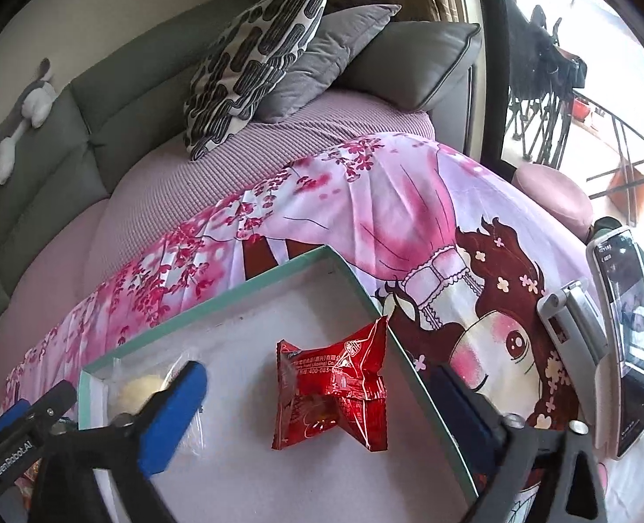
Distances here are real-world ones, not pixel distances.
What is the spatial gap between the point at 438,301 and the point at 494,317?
4.5 cm

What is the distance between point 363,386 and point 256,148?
40.3cm

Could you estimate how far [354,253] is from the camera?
23.2 centimetres

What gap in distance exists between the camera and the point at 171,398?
0.07 meters

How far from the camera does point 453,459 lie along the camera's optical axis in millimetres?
99

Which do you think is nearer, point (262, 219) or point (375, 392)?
point (375, 392)

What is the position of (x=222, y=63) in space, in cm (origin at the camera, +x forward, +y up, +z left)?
(36.4, 36.2, 17.3)

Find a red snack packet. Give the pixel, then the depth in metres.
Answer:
(333, 396), 0.112 metres

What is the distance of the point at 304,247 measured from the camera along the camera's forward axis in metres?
0.25

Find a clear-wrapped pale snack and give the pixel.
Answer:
(136, 392)

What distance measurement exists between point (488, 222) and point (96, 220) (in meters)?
0.93

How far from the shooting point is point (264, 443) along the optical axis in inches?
5.68

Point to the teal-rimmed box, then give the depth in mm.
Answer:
(233, 291), 200 mm

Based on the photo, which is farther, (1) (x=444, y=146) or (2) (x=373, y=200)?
(1) (x=444, y=146)

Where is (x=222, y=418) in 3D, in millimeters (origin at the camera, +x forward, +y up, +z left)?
(161, -111, 71)

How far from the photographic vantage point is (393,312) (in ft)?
0.61

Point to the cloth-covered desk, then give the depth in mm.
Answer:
[399, 221], 241 mm

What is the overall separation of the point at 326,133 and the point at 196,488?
0.48 meters

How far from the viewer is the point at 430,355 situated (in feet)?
0.52

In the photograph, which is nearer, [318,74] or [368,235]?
[368,235]

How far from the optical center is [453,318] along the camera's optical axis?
0.556ft
